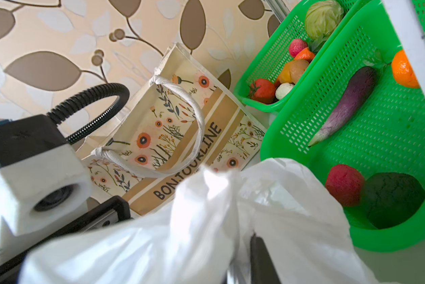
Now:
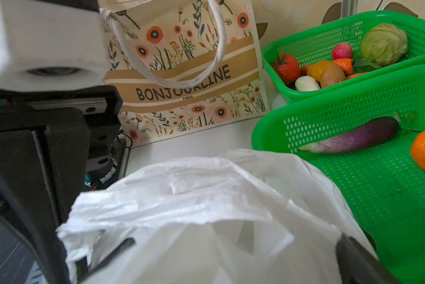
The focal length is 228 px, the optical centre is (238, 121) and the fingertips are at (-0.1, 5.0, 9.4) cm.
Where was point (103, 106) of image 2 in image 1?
[114, 216]
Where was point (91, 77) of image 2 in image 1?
[84, 190]
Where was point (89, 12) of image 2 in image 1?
[61, 146]
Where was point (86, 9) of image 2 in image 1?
[58, 146]
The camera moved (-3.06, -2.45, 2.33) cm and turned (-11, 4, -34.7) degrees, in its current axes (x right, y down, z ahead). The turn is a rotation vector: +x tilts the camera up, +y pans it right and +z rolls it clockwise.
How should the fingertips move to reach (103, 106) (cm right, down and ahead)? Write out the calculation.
Same point in image 1: (114, 216)
Lens distortion: small, but non-square pixels can throw off triangulation
Estimated depth ≈ 16.1 cm
Right of the camera = (x - centre x) × depth / focal length = (103 - 238) × 16.1 / 228 = -9.5 cm
Down from the camera = (y - centre y) × depth / focal length = (106 - 121) × 16.1 / 228 = -1.1 cm
Offset = (right, down, depth) - fingertips = (-9.5, -1.1, 16.1) - (-0.1, 5.0, 9.4) = (-9.4, -6.1, 6.7) cm
Between the fingers? no
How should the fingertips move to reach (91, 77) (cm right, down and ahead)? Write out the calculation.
Same point in image 1: (84, 190)
Lens distortion: small, but non-square pixels can throw off triangulation
Estimated depth ≈ 9.6 cm
Right of the camera ≈ -6.2 cm
Down from the camera ≈ -1.7 cm
Offset = (right, down, depth) - fingertips = (-6.2, -1.7, 9.6) - (-0.1, 5.0, 9.4) = (-6.1, -6.7, 0.2) cm
Between the fingers? no
